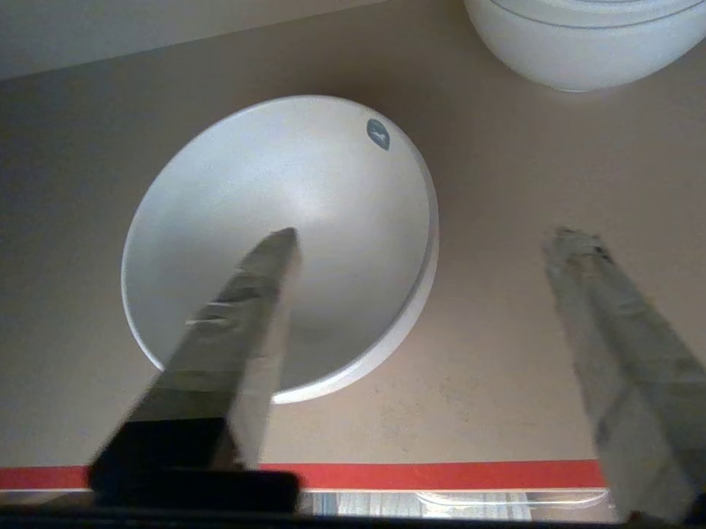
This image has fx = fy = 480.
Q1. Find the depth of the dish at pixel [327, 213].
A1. Approximately 20.8 centimetres.

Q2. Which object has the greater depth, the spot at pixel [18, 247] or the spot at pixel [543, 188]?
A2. The spot at pixel [18, 247] is farther.

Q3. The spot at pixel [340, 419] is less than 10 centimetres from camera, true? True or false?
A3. false

